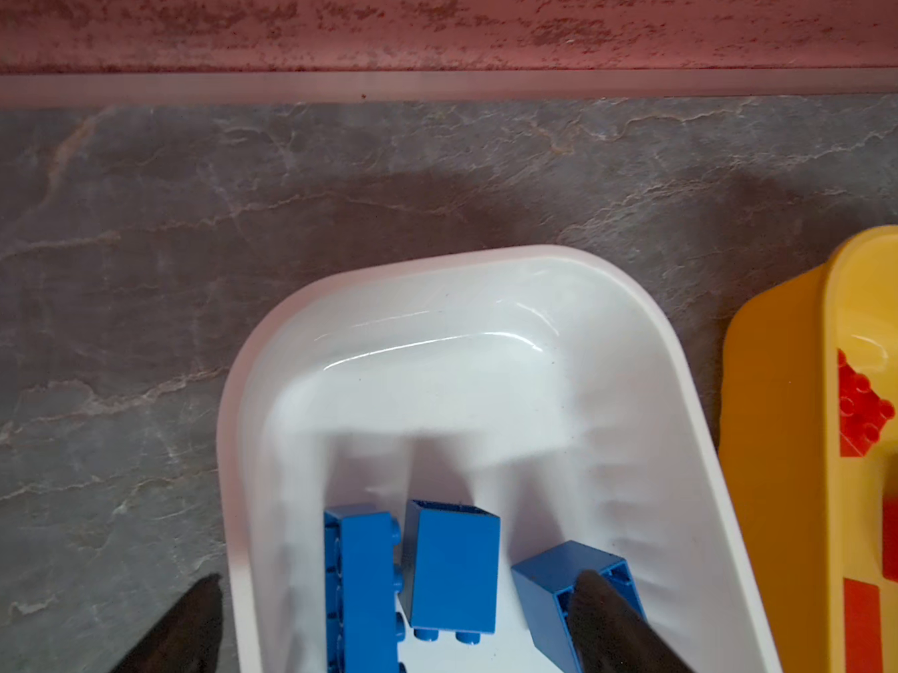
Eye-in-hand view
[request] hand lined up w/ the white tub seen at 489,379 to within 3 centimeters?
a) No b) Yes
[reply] a
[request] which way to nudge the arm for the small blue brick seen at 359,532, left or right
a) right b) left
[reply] b
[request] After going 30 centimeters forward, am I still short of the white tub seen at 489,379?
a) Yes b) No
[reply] b
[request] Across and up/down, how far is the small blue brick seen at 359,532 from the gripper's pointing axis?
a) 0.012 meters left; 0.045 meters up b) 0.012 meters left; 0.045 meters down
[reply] b
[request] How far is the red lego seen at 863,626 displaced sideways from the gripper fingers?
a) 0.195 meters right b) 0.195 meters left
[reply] a
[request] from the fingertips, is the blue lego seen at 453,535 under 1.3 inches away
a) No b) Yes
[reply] a
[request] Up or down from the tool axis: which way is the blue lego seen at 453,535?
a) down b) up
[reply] a
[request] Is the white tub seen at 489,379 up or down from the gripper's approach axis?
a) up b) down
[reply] b
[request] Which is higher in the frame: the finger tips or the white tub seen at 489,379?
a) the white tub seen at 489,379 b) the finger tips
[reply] a
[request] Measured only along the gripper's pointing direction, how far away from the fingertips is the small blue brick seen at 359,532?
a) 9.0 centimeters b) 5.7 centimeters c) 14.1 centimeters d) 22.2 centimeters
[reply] b
